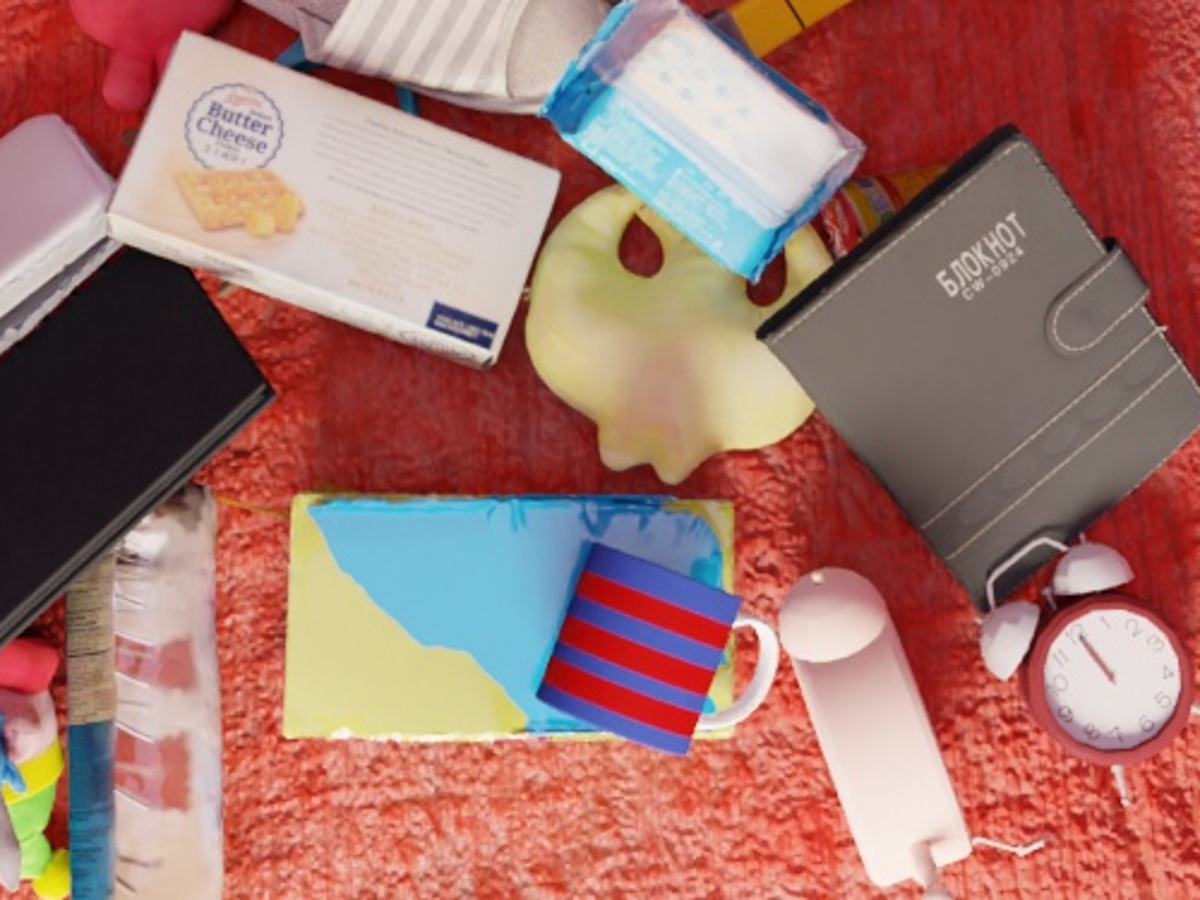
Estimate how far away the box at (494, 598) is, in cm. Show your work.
Opposite edges: (288, 581), (733, 581)
True span ≈ 22.0 cm
Span in pixels = 733 - 288 = 445 px
Focal length ≈ 2200 px
Distance = focal length × true span / span in pixels = 2200 × 22.0 / 445 = 108.8 cm
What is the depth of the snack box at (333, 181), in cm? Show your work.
Opposite edges: (137, 132), (529, 276)
True span ≈ 21.4 cm
Span in pixels = √((529 - 137)² + (276 - 132)²) = 418 px
Distance = focal length × true span / span in pixels = 2200 × 21.4 / 418 = 112.6 cm
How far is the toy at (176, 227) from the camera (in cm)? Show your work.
Opposite edges: (117, 186), (256, 241)
True span ≈ 7.9 cm
Span in pixels = √((256 - 117)² + (241 - 186)²) = 149 px
Distance = focal length × true span / span in pixels = 2200 × 7.9 / 149 = 116.6 cm
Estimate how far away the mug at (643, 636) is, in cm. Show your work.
Opposite edges: (562, 620), (765, 696)
True span ≈ 10.1 cm
Span in pixels = √((765 - 562)² + (696 - 620)²) = 217 px
Distance = focal length × true span / span in pixels = 2200 × 10.1 / 217 = 102.4 cm
